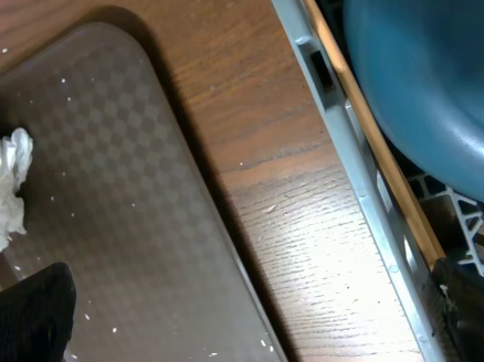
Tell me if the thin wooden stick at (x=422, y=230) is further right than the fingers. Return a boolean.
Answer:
true
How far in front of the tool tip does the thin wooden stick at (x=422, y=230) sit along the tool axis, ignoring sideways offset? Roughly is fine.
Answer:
About 9 centimetres along the axis.
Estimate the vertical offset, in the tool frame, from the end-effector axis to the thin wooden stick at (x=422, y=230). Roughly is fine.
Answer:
Move the gripper 4 centimetres down.
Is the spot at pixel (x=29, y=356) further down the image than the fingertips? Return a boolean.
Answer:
True.
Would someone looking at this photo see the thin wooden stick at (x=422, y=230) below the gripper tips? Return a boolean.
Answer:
False.
